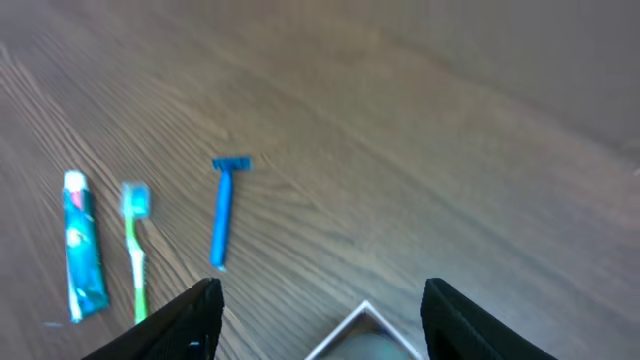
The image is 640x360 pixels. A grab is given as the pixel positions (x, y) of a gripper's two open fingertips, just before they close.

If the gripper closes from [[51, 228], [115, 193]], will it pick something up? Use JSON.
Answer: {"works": true}

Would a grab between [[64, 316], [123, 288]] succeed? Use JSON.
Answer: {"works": false, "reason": "slips"}

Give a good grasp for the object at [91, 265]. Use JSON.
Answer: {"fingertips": [[60, 249], [109, 228]]}

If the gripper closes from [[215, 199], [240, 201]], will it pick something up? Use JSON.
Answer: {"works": true}

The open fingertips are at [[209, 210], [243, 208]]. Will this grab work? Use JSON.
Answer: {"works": true}

